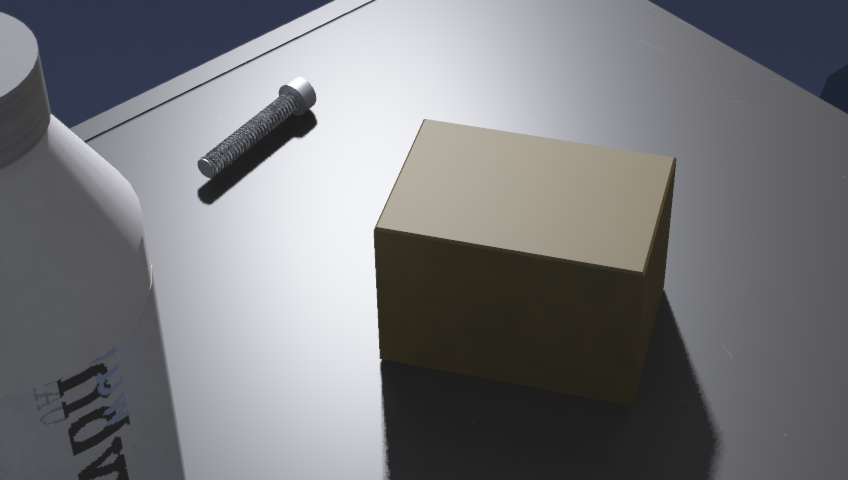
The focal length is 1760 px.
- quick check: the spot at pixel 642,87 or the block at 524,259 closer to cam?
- the block at 524,259
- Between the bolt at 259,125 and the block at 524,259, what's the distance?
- 4.5 inches
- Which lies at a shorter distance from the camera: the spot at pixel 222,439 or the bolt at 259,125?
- the spot at pixel 222,439
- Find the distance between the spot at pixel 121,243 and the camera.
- 11.8 inches
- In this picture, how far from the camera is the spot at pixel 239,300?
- 16.5 inches
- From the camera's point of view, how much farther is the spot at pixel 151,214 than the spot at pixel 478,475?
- 2.6 inches
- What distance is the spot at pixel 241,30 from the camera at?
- 125.4 inches
